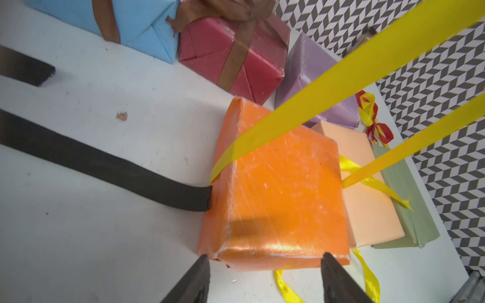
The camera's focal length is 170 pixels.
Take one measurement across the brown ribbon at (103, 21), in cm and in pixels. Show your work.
True size ≈ 2.1 cm
Endpoints: (97, 23), (115, 19)
Apparent size = sqrt((115 - 97)^2 + (23 - 19)^2) = 18 px
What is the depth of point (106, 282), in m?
0.13
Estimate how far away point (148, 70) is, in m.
0.22
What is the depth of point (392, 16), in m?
0.55
